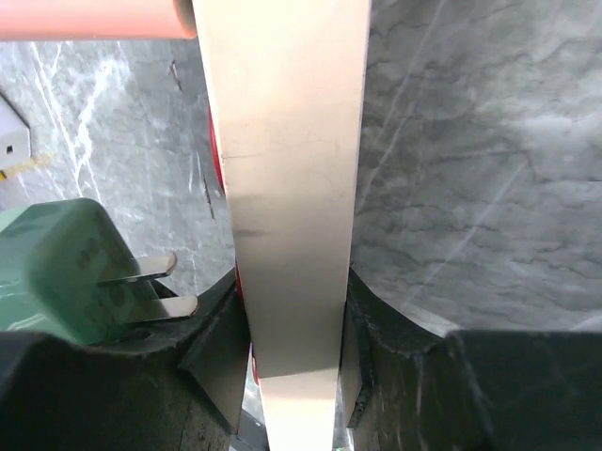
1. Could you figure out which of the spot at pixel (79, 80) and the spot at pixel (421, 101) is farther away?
My answer is the spot at pixel (79, 80).
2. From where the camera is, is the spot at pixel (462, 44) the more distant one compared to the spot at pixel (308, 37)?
yes
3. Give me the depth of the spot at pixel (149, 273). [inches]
Approximately 3.8 inches.
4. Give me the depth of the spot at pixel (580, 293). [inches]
About 3.9 inches from the camera.
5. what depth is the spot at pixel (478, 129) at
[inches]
Depth: 3.7 inches.
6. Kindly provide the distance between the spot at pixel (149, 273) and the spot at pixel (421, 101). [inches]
It's about 3.4 inches.
